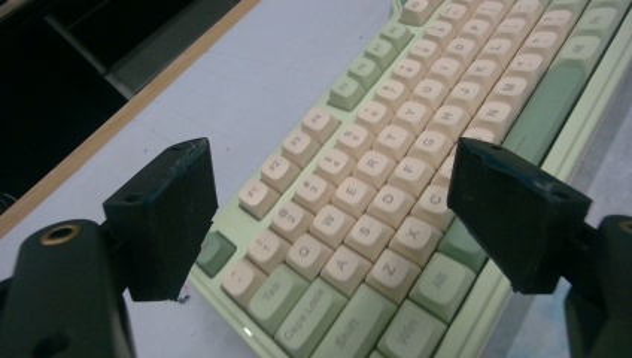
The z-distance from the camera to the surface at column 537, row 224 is 0.071 m.
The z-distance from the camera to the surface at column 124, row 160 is 0.322 m.
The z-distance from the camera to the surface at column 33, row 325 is 0.048 m.
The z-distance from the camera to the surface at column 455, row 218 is 0.143 m.
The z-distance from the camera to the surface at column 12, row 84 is 1.252 m.
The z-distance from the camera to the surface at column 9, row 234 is 0.316 m.
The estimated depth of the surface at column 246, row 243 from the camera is 0.171 m.
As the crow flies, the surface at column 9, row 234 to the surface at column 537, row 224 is 0.429 m.
